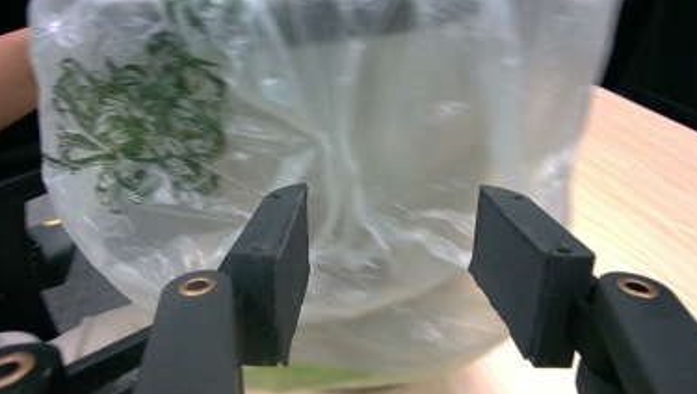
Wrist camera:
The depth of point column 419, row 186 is 140 millimeters.
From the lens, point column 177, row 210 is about 145 millimeters away.
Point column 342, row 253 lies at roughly 154 millimeters from the camera.
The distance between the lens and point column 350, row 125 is 132 millimeters.
